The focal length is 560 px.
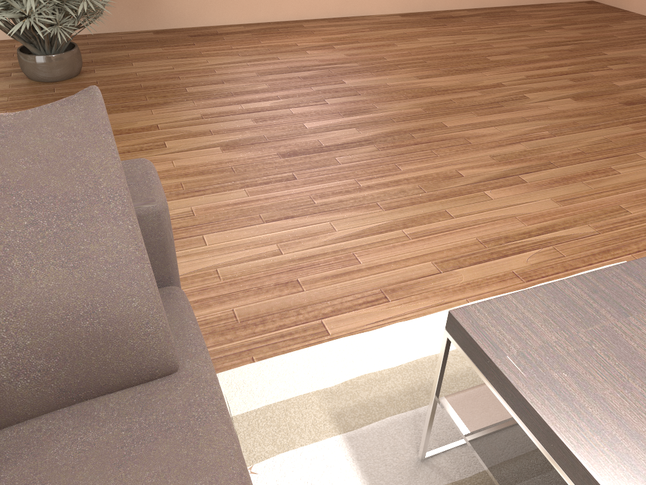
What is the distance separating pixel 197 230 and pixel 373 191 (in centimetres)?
91

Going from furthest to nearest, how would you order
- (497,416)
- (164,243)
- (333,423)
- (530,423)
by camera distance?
(333,423) → (497,416) → (164,243) → (530,423)

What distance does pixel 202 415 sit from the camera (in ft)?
3.35

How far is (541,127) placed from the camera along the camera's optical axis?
3.60 meters

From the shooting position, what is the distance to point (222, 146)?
3224 millimetres

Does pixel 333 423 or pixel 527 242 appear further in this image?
pixel 527 242

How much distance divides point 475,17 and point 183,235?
4854mm

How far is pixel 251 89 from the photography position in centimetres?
401

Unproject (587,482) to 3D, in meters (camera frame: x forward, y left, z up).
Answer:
(0.95, -0.45, -0.41)

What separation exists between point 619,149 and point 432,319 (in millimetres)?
2060

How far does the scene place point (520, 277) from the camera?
2294mm

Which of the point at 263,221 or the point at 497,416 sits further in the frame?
the point at 263,221

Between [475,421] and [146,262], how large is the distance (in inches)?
34.5

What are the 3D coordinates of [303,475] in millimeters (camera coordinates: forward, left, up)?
(1533, 54, -637)

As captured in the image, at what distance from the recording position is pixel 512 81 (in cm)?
432

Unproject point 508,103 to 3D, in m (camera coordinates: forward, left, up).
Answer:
(3.94, -1.31, 0.98)

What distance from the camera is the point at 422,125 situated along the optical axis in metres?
3.56

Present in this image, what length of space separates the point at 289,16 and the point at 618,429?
5395mm

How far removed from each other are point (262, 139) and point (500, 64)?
2447 mm

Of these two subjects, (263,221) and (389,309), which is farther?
(263,221)

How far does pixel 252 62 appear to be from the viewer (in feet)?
14.8

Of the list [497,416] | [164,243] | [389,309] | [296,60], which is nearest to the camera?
[164,243]

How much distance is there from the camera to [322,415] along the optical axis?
1.69 meters
